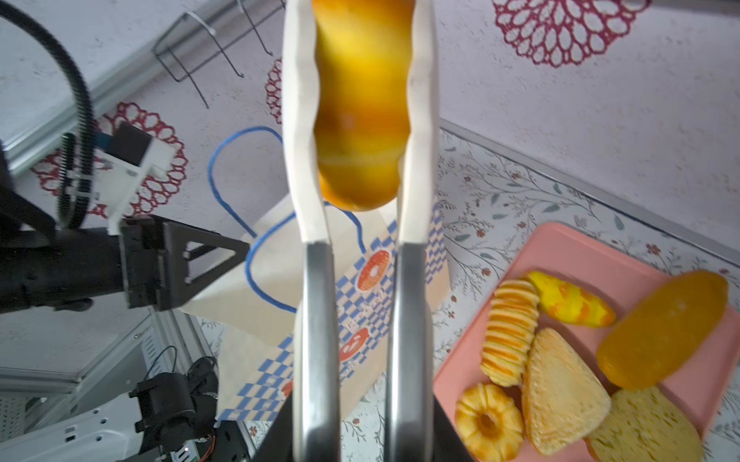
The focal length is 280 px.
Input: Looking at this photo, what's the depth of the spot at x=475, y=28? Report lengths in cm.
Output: About 51.4 cm.
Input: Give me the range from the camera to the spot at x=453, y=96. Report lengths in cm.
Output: About 66.0 cm.
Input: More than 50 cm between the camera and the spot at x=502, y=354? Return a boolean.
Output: false
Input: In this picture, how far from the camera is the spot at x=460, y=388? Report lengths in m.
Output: Somewhere near 0.428 m.
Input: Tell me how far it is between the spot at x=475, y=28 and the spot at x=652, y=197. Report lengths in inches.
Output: approx 16.5 in
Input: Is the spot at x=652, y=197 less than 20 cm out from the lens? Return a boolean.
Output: false
